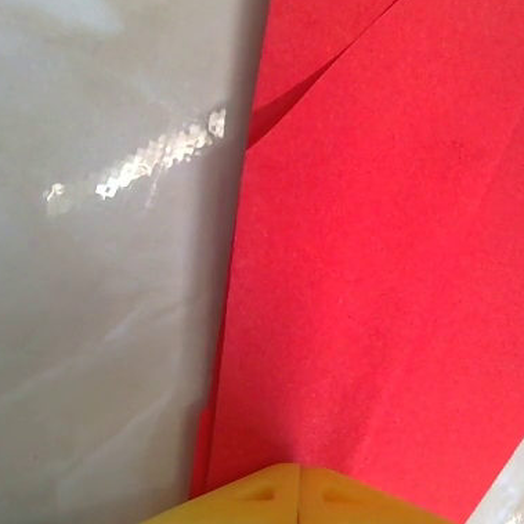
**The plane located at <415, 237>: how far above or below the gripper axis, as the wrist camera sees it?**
up 4 centimeters

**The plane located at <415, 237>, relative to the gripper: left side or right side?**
right

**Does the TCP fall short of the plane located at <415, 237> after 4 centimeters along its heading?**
no

